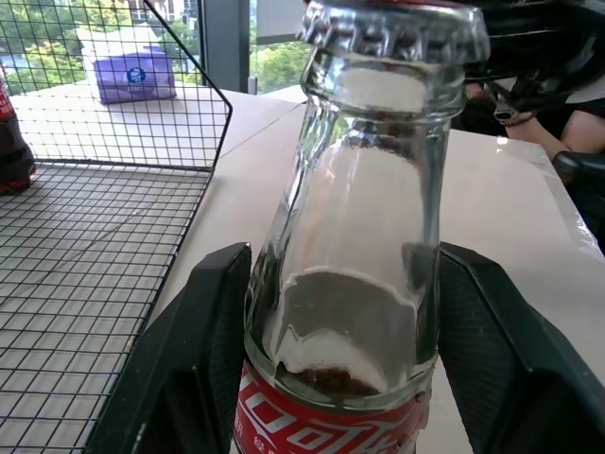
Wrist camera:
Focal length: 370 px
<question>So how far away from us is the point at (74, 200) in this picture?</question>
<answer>The depth is 0.329 metres.</answer>
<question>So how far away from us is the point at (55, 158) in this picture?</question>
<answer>The depth is 0.389 metres.</answer>
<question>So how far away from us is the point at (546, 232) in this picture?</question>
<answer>The depth is 0.334 metres.</answer>
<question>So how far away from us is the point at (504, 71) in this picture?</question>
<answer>The depth is 0.150 metres.</answer>
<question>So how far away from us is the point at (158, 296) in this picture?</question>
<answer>The depth is 0.234 metres.</answer>
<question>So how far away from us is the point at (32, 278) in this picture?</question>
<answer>The depth is 0.244 metres.</answer>
